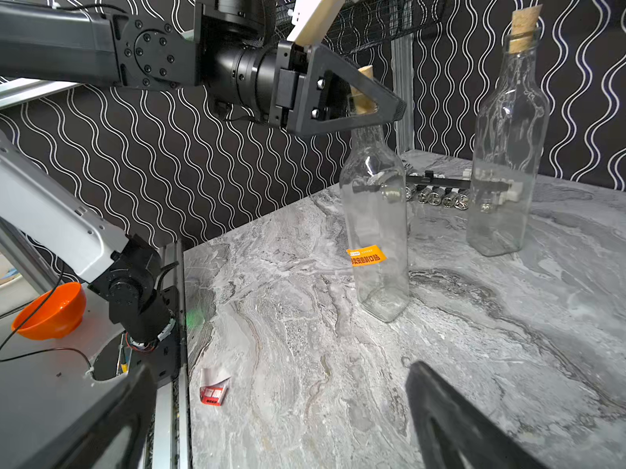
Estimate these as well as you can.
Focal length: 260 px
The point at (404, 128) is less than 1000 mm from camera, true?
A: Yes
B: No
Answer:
A
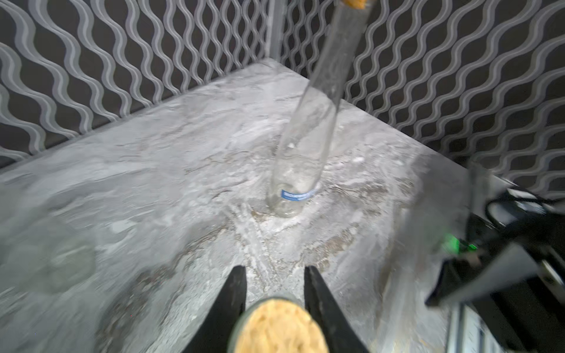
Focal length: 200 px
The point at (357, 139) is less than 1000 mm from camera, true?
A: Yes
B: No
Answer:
A
